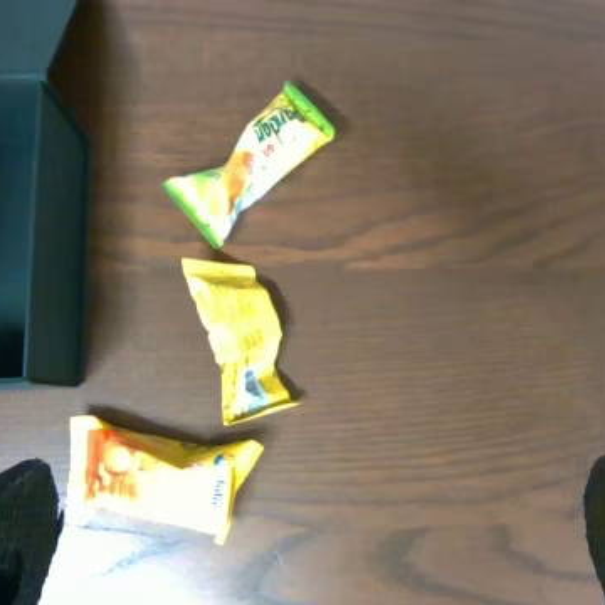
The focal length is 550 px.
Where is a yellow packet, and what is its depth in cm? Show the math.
Pixel: (158, 479)
Edges: (70, 466), (236, 492)
Size in pixels = √((236 - 70)² + (492 - 466)²) = 168 px
Real size ≈ 10.4 cm
Depth = focal length × real size / size in pixels = 550 × 10.4 / 168 = 34.0 cm
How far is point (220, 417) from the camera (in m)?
0.371
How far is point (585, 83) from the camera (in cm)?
43.7
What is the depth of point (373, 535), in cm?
36.4
